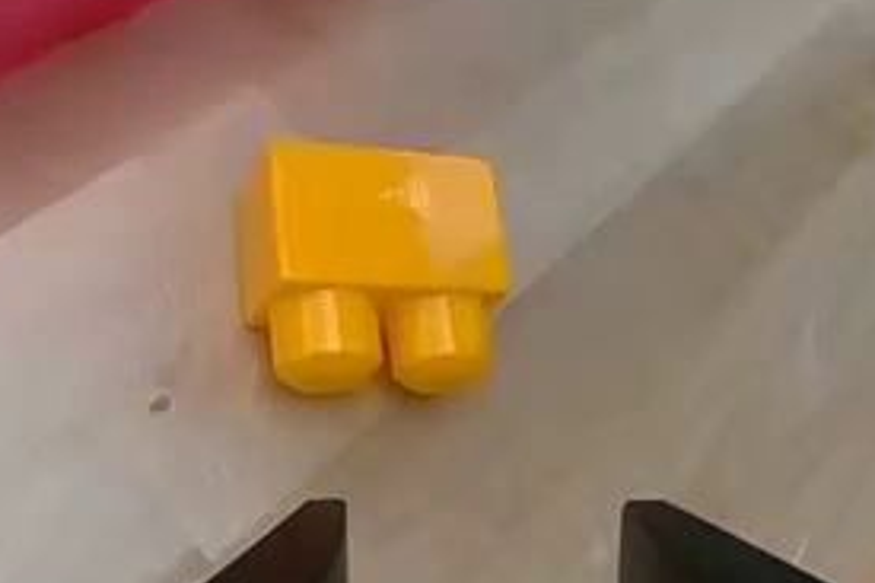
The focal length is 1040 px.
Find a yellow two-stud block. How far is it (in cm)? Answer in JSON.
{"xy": [373, 278], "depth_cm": 25.7}
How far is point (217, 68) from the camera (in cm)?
29.3
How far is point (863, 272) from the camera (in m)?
0.376
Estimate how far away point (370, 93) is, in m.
0.311
